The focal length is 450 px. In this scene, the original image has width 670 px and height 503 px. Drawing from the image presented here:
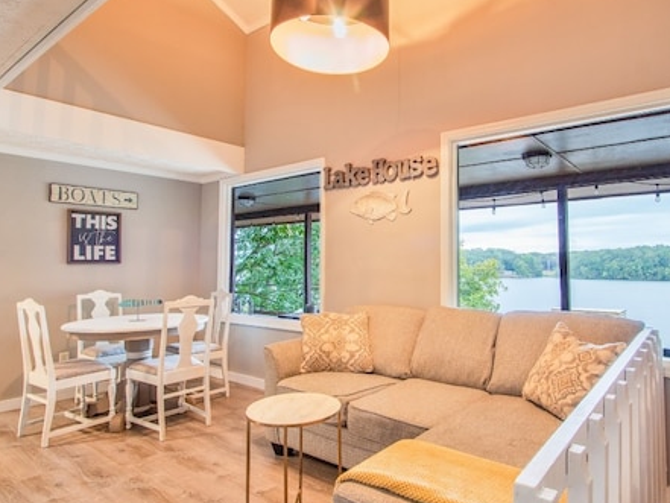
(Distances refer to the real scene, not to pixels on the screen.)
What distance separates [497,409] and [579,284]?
7.30 ft

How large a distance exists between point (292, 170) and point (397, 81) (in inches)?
57.8

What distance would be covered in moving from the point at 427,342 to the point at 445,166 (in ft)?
4.37

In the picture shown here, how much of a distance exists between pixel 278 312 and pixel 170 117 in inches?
91.9

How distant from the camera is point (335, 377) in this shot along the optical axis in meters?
3.12

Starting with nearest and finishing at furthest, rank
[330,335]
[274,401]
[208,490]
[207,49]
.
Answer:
1. [274,401]
2. [208,490]
3. [330,335]
4. [207,49]

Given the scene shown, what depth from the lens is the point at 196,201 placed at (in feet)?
18.8

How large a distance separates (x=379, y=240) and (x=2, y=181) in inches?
135

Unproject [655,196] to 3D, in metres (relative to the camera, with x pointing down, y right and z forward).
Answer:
(-0.48, 2.81, 3.60)

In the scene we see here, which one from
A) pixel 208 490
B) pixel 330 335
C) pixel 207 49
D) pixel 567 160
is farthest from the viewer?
pixel 207 49

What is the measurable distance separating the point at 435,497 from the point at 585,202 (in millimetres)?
3662

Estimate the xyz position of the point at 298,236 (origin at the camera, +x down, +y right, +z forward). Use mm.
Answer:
(-180, -394, 5208)

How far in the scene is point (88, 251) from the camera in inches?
190

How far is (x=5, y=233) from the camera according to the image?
172 inches

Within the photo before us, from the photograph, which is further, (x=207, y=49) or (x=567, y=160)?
(x=207, y=49)

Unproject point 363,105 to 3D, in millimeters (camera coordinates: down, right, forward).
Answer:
(-1301, 270, 3943)

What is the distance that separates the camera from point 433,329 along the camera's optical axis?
10.1ft

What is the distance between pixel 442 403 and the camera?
2513mm

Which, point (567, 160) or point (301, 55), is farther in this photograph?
point (567, 160)

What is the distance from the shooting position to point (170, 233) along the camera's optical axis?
216 inches

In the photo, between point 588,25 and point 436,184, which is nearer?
point 588,25

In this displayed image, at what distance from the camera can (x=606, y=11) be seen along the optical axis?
2601 millimetres

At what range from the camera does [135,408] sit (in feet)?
13.4
